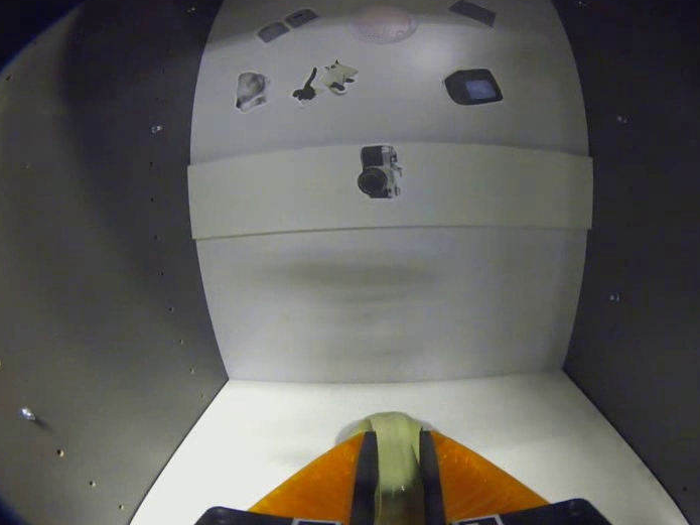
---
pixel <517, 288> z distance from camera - 9.9 inches
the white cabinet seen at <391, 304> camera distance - 10.5 inches
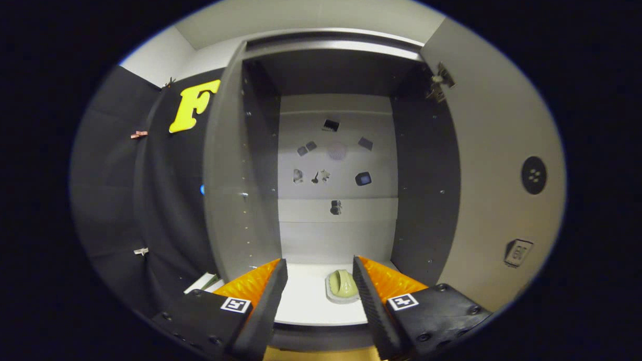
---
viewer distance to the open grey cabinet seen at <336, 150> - 19.3 inches
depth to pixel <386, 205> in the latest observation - 18.5 inches
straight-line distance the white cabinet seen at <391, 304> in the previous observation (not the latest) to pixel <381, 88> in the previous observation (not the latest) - 8.1 inches
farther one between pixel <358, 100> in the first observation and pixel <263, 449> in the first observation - pixel <358, 100> in the first observation
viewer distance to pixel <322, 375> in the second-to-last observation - 11.2 inches
